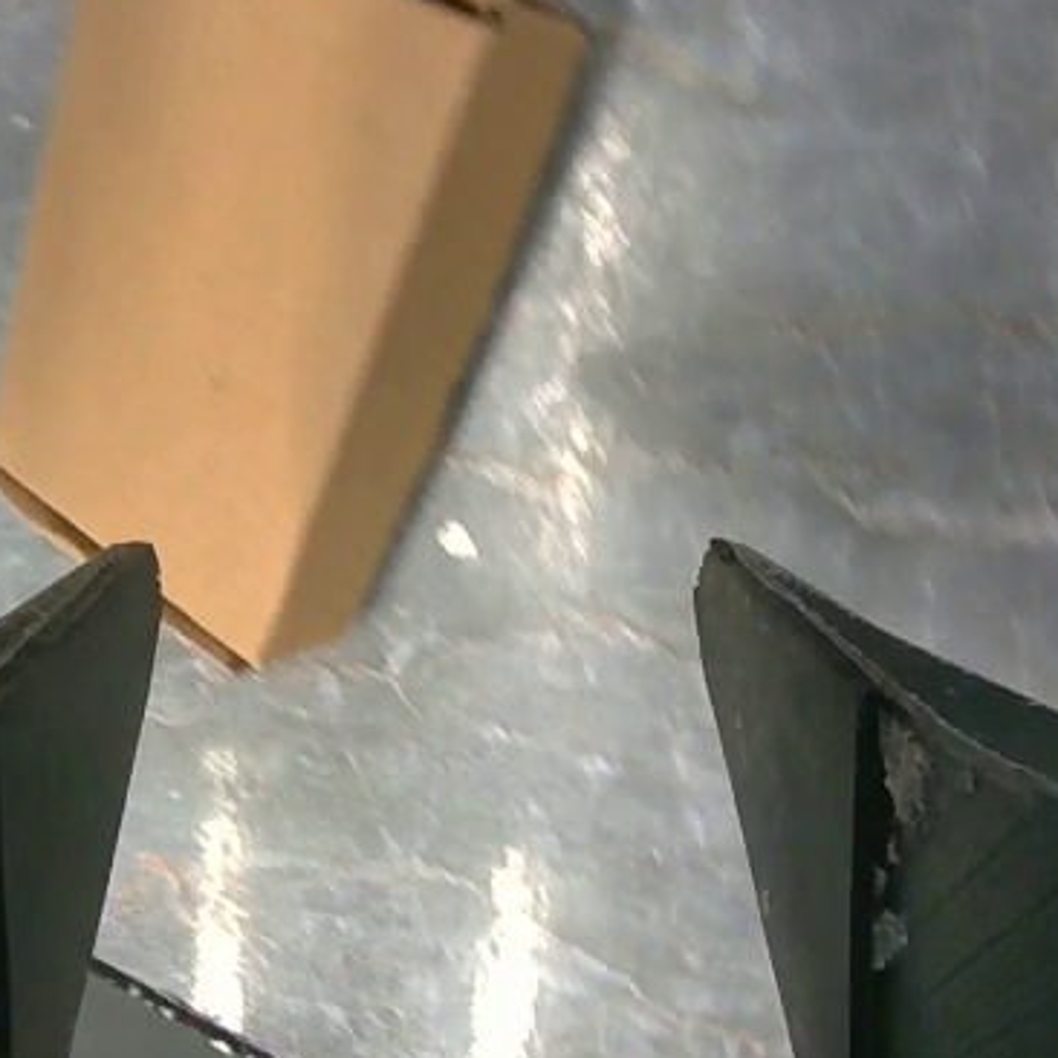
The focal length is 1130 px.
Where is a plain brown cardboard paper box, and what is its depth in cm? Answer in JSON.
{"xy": [307, 111], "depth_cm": 18.0}
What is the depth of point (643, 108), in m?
0.187
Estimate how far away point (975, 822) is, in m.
0.074
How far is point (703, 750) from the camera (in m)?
0.207
